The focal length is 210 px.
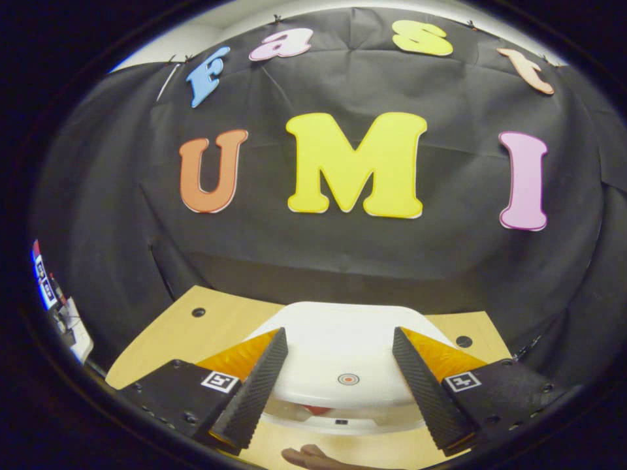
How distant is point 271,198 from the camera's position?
1.894ft

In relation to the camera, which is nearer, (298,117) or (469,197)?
(469,197)

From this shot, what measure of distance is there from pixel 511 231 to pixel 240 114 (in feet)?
2.889

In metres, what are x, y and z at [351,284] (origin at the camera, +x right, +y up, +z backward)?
(0.108, -0.164, -0.588)

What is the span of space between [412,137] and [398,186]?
14.9 cm

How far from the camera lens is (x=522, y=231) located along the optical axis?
0.345m

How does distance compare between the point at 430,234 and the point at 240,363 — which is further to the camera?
the point at 430,234

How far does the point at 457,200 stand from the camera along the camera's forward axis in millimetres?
417

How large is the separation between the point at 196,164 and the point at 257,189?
0.280m

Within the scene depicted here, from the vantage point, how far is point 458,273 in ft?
1.540

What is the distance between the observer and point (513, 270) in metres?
0.398

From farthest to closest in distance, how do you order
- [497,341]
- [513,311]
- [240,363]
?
[513,311] > [497,341] > [240,363]

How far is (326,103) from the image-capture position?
0.442m

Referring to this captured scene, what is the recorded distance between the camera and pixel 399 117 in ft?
1.319

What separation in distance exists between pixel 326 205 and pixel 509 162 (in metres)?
0.517

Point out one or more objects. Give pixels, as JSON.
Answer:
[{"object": "lid", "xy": [341, 352]}]

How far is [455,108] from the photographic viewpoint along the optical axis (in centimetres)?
33.9

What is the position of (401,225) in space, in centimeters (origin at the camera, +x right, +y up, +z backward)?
(22.3, 2.9, -49.8)
